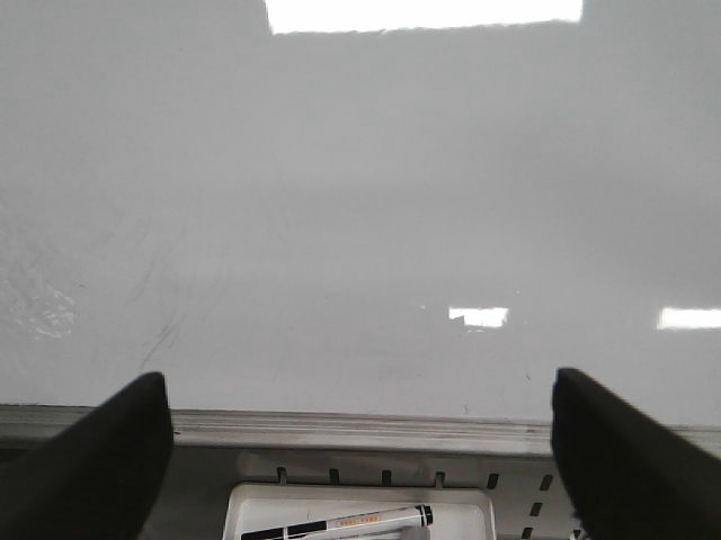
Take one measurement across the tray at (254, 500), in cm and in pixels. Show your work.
True size ≈ 19.9 cm
Edge pixels: (227, 511), (493, 511)
Size in pixels = 493 - 227 = 266 px
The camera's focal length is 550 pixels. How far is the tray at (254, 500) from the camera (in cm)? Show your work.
Depth = focal length · true size / size in pixels = 550 · 19.9 / 266 = 41.1 cm
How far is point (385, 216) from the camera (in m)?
0.307
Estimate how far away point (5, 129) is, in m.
0.316
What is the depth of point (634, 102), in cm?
29.9
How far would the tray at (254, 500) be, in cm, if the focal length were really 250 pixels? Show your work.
Depth = focal length · true size / size in pixels = 250 · 19.9 / 266 = 18.7 cm
